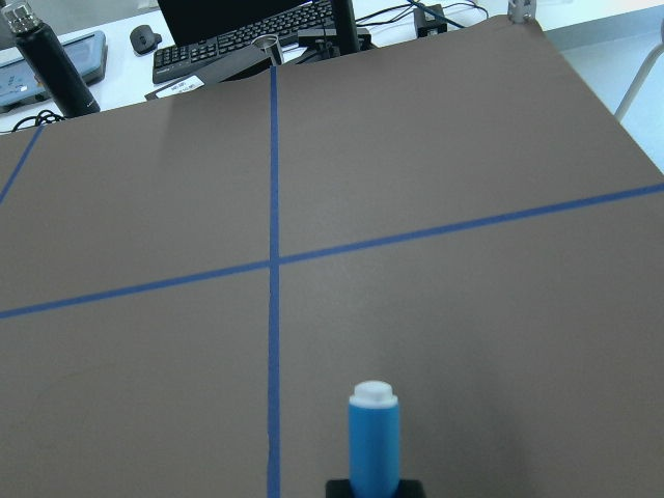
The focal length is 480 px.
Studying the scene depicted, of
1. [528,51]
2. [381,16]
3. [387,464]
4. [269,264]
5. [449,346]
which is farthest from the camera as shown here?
[381,16]

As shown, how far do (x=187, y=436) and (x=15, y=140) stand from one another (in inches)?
26.04

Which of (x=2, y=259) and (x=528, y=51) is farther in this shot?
(x=528, y=51)

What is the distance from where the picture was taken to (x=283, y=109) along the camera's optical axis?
727mm

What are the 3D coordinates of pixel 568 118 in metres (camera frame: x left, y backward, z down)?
(-0.298, -0.605, -0.163)

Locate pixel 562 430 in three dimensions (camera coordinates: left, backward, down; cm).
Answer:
(-17.1, -35.4, 13.5)

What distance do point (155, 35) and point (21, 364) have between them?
0.894 meters

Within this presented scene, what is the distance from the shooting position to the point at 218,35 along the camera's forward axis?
98.7cm

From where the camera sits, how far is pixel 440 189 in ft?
1.812

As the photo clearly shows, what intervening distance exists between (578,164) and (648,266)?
15.4cm

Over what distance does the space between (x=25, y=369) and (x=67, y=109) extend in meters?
0.592

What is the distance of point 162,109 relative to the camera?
788 mm

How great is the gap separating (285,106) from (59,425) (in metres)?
0.515

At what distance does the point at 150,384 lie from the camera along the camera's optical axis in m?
0.435

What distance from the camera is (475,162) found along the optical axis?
576 millimetres

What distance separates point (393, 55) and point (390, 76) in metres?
0.069

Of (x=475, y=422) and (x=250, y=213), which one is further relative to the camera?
(x=250, y=213)

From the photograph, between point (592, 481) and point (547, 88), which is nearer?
point (592, 481)

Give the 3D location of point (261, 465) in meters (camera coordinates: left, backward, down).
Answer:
(0.054, -0.371, 0.169)

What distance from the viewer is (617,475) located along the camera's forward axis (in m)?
0.328

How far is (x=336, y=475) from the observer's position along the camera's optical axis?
0.357 meters

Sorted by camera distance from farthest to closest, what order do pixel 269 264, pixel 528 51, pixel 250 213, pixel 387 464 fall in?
pixel 528 51 → pixel 250 213 → pixel 269 264 → pixel 387 464

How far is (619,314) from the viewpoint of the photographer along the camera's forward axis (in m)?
0.410
